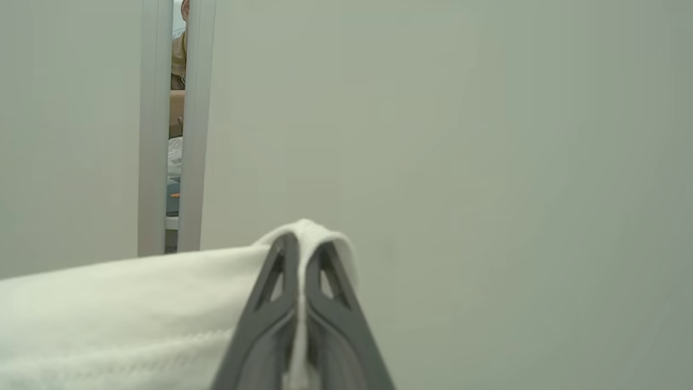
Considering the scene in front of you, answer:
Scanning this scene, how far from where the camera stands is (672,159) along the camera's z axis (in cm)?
72.9

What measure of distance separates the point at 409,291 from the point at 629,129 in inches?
16.29

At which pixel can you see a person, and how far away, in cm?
(179, 65), 53.1 cm

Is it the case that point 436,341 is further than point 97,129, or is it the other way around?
point 436,341

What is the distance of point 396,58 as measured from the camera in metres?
0.596

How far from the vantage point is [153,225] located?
1.831 ft

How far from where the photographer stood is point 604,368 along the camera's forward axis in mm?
790

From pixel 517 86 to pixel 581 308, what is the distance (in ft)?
1.282

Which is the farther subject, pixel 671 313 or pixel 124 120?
pixel 671 313

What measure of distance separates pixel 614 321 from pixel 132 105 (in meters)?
0.844

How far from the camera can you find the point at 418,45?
599 mm

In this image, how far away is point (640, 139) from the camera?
2.322ft

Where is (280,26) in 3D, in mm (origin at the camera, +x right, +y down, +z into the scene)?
(-86, -220, 549)

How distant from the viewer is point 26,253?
52.1 centimetres

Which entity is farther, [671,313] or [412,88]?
[671,313]

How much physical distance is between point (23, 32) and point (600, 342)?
3.272 feet

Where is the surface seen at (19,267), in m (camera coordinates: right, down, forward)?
(-0.455, 0.100, 0.523)

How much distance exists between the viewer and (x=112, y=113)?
1.700ft
